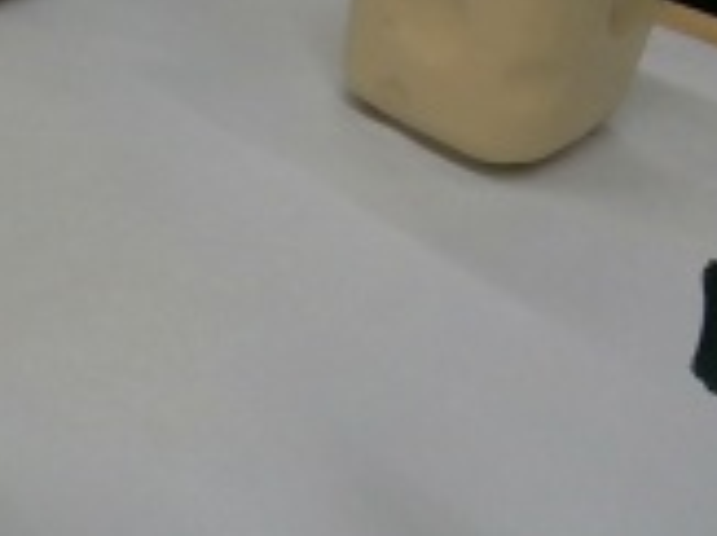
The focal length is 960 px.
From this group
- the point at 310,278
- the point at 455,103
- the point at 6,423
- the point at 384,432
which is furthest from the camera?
the point at 455,103

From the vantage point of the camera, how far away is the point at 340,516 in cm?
20.5

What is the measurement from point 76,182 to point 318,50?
0.137 meters

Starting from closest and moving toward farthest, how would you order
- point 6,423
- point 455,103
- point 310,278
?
point 6,423
point 310,278
point 455,103

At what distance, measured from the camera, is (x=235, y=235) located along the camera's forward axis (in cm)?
27.4

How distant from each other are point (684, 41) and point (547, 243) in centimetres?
19.9

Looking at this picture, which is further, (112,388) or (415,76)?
(415,76)

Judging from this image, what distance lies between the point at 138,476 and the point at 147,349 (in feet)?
0.126

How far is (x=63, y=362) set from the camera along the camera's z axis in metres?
0.222

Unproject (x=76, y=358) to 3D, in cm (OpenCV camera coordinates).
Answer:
(-6.7, 2.2, 22.4)

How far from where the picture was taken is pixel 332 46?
1.267ft

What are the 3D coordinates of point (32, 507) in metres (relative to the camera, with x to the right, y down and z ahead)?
(-0.065, 0.048, 0.190)

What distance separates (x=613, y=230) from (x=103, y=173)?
6.22 inches

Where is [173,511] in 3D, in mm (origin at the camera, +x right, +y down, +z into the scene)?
(-38, 49, 196)

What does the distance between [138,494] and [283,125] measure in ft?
0.539

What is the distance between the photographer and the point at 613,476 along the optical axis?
228 millimetres

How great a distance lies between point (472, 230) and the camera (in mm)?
296

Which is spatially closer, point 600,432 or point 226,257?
point 600,432

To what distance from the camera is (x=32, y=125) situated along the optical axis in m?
0.302

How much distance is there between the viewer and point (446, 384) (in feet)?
0.791

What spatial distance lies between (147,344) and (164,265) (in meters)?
0.032

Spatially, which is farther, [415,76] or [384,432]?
[415,76]

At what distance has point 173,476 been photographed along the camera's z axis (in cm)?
20.4
